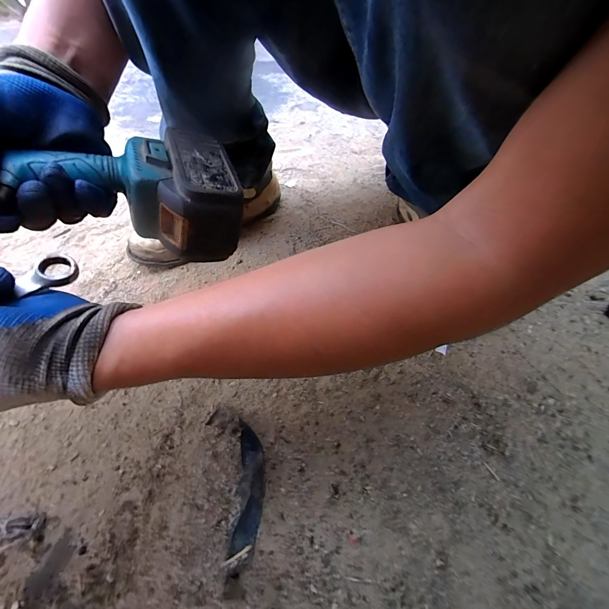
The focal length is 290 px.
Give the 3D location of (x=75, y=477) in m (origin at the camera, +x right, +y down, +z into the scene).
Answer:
(-0.192, 0.145, 0.244)

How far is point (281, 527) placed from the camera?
210mm

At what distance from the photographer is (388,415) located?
0.26 m

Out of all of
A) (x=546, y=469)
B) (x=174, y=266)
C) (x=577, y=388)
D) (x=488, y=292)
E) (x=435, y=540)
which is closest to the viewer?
(x=488, y=292)

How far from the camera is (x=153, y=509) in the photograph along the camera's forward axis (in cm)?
22.3

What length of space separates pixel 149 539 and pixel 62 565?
0.06 metres

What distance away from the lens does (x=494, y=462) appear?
228mm

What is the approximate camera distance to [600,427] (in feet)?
0.81

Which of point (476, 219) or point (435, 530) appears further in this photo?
point (435, 530)

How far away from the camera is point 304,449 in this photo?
0.806 ft

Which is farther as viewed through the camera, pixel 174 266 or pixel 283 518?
pixel 174 266

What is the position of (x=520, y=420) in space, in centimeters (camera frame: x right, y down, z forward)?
(18.5, 9.9, 24.9)

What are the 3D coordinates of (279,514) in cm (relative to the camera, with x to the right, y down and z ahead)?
(-1.8, 15.5, 21.6)

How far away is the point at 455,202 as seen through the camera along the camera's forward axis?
0.508 ft

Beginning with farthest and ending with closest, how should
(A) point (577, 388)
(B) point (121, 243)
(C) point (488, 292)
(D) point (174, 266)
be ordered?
(B) point (121, 243) → (D) point (174, 266) → (A) point (577, 388) → (C) point (488, 292)

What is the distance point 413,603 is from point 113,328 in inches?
9.52

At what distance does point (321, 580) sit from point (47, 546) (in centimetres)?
19.8

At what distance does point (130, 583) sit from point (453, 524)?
0.22 m

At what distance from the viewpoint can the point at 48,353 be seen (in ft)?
0.48

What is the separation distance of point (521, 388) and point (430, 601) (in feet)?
0.61

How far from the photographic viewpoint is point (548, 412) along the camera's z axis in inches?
10.00

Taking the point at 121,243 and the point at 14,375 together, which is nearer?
the point at 14,375

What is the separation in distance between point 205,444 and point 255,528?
0.08 meters
